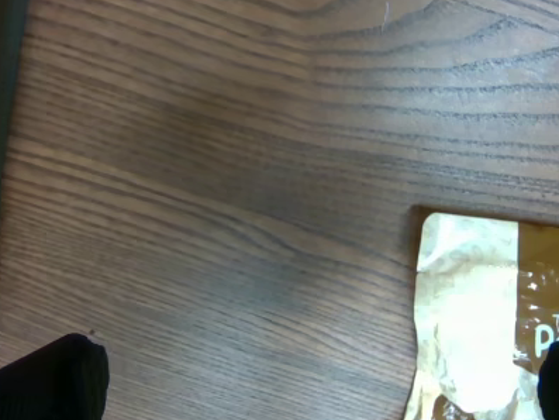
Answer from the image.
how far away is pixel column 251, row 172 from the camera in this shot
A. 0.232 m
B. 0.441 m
A

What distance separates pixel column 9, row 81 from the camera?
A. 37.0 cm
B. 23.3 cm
B

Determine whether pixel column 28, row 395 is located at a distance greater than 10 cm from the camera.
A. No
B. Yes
A

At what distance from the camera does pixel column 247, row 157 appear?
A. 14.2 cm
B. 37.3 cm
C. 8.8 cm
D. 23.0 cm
D

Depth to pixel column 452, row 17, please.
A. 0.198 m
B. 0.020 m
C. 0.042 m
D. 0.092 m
A

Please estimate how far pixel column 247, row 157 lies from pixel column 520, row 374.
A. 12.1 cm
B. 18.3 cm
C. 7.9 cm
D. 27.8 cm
B

